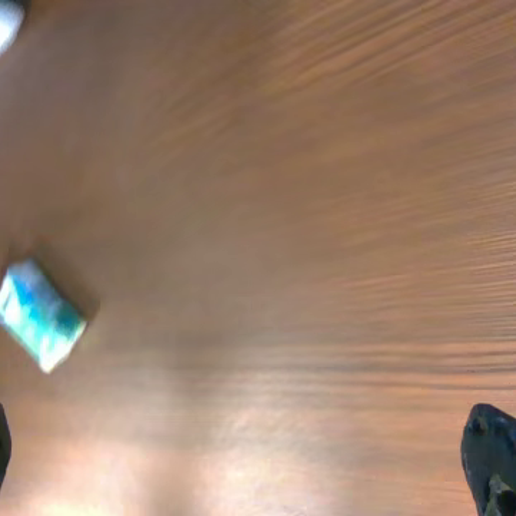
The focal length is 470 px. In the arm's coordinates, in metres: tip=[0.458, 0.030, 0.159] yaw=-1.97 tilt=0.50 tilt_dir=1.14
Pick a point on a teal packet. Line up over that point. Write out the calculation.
Teal packet: pixel (42, 320)
Where the gripper would land: (400, 207)
Error right in the picture ≈ -0.255 m
Error up in the picture ≈ -0.127 m
Picture right, in the arm's axes = (cos(yaw), sin(yaw)) = (cos(-1.97), sin(-1.97)) = (-0.389, -0.921)
Picture up, in the arm's axes = (-sin(yaw), cos(yaw)) = (0.921, -0.389)
Move = error right × picture right + error up × picture up = -0.255 × (-0.389, -0.921) + (-0.127) × (0.921, -0.389) = (-0.018, 0.284) m
New position = tip + move = (0.458, 0.030) + (-0.018, 0.284) = (0.440, 0.314) m
Distance to move = √((-0.018)² + 0.284²) = 0.285 m
Lined up before the move (within 0.02 m)? 0.285 ≥ 0.02, so no
